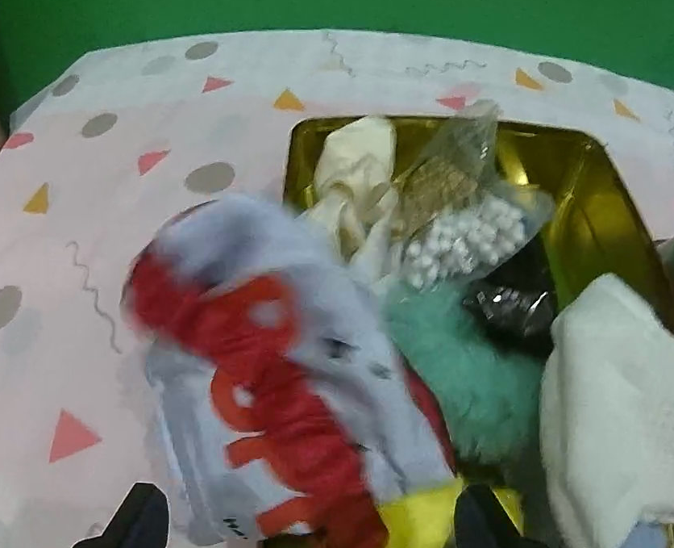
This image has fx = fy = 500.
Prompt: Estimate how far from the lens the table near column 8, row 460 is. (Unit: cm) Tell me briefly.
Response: Close to 19.1 centimeters.

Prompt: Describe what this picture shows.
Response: A blurry white and red packet or cloth item is in front of a shiny tray holding assorted soft and bagged items, on a surface with a patterned cover, with two dark gripper tips at the bottom edge.

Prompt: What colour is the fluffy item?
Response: The fluffy item is a soft teal green.

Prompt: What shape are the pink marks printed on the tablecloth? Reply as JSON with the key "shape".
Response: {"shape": "triangle"}

